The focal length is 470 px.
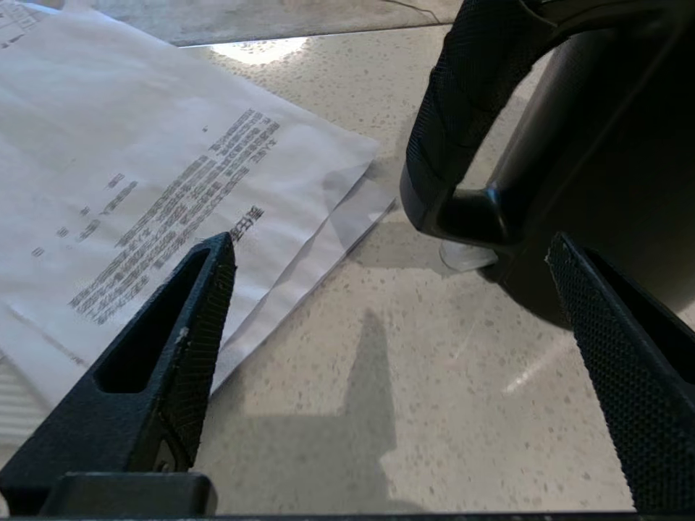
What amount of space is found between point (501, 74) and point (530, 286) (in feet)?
0.50

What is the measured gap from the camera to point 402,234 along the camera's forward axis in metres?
0.30

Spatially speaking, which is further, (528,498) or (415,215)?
(528,498)

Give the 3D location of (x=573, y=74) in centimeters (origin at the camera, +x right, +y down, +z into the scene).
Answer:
(8.2, -6.8, 16.8)

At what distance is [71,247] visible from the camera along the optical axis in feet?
0.95

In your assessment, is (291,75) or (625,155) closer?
(625,155)

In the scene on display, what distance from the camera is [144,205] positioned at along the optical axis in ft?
1.00

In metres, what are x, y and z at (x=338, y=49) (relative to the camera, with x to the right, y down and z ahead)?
(-0.007, -0.166, 0.366)

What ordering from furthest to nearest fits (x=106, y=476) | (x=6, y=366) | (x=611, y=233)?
(x=6, y=366) → (x=611, y=233) → (x=106, y=476)

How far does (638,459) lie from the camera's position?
88 millimetres

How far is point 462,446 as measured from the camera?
0.24m

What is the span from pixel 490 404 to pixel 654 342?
0.18 meters

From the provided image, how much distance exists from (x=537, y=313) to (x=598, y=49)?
161 mm

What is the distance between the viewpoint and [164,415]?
81 mm

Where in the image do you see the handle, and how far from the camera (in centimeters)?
[460, 108], 15.2 centimeters

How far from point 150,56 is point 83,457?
35.6 cm

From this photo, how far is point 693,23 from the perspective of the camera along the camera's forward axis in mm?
128

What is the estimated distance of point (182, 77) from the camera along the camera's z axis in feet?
1.12
